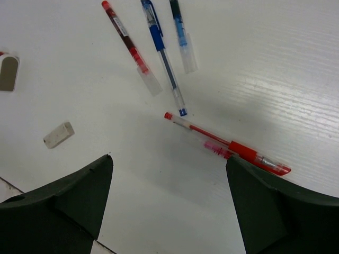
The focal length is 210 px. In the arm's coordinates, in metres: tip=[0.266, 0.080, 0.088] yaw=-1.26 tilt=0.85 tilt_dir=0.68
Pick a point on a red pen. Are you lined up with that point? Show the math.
Red pen: at (233, 145)
Going straight down, the gripper lands at: (203, 141)
Gap right in the picture ≈ 0.034 m
Gap up in the picture ≈ -0.002 m
Picture right, in the arm's axes = (cos(yaw), sin(yaw)) = (cos(-1.26), sin(-1.26)) = (0.306, -0.952)
Picture up, in the arm's axes = (-sin(yaw), cos(yaw)) = (0.952, 0.306)
Move = gap right × picture right + gap up × picture up = 0.034 × (0.306, -0.952) + (-0.002) × (0.952, 0.306) = (0.009, -0.033) m
New position = tip + move = (0.266, 0.080) + (0.009, -0.033) = (0.275, 0.047) m
Length of the move = √(0.009² + (-0.033)²) = 0.034 m
Lined up (within 0.02 m)? 0.034 ≥ 0.02, so no
